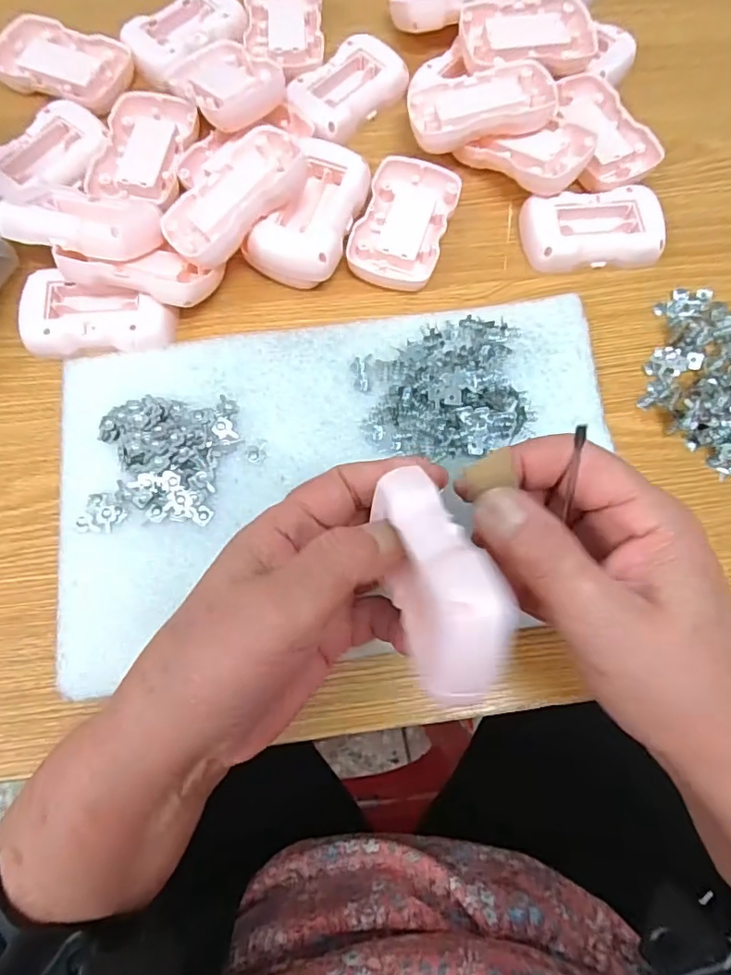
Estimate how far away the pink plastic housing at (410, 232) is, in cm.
34.8
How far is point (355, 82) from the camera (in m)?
0.366
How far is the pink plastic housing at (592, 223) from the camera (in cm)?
34.8
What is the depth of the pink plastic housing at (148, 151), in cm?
35.6
